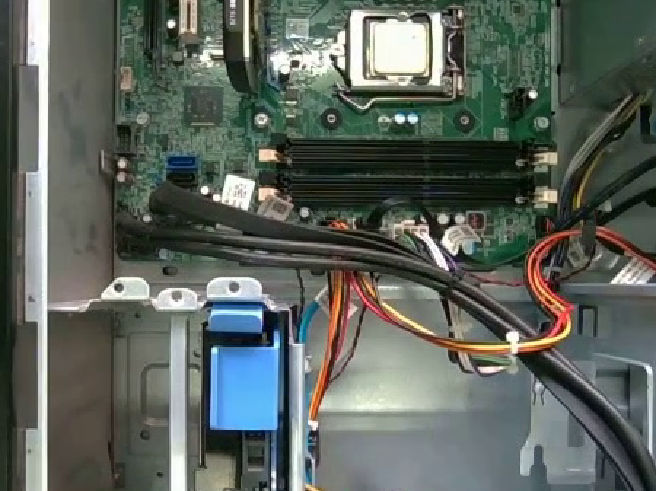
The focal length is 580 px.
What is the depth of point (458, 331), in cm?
27.2
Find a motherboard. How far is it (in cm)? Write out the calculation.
Pixel: (317, 75)
Opposite edges: (115, 95), (550, 95)
Apparent span = 550 - 115 = 435 px
Real span ~ 24.4 cm
Depth = focal length * real span / apparent span = 580 * 24.4 / 435 = 32.5 cm
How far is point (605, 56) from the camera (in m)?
0.286
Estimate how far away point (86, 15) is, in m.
0.267
